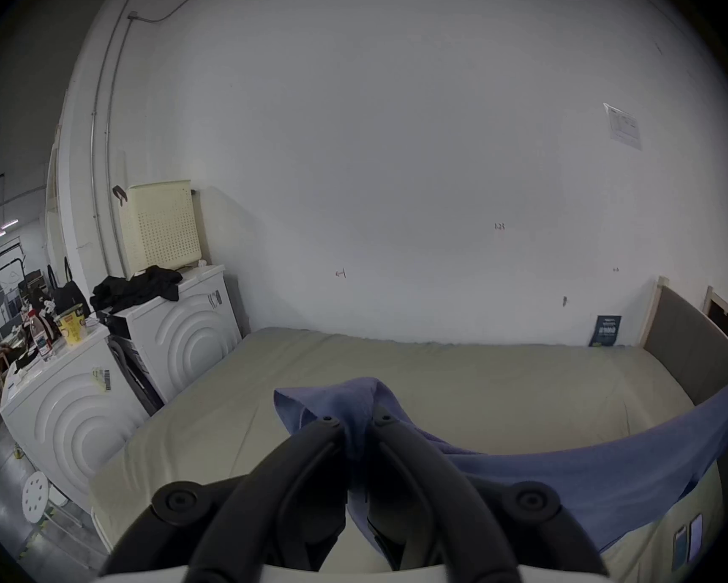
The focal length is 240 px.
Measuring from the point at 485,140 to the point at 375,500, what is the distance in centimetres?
98.0

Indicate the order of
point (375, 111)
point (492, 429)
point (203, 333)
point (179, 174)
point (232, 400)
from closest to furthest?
point (492, 429), point (232, 400), point (375, 111), point (203, 333), point (179, 174)

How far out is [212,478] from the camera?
15.67 inches

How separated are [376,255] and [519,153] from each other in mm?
696

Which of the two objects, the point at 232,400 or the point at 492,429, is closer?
the point at 492,429

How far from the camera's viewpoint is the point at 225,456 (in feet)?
1.538

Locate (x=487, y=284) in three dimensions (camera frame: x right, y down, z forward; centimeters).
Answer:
(49.1, -3.2, 87.6)

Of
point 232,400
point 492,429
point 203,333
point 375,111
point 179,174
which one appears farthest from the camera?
point 179,174

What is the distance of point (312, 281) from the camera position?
3.584 ft

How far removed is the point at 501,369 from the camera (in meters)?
0.736

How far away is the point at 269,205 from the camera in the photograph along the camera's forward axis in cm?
101.4

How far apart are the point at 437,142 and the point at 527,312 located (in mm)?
755

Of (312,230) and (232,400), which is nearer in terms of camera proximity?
(232,400)

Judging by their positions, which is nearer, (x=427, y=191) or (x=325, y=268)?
(x=427, y=191)

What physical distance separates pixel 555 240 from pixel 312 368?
1054 millimetres

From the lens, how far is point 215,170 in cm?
101.5

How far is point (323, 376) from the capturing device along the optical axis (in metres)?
0.793

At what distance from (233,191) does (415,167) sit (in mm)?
881

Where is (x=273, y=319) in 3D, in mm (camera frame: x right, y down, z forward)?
(-499, 153, 1253)

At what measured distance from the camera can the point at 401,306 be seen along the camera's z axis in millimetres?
1014

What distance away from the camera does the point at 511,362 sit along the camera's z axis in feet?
2.496

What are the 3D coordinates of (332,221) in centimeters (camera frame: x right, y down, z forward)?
(-12.8, -29.1, 96.4)

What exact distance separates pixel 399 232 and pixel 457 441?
2.414 feet
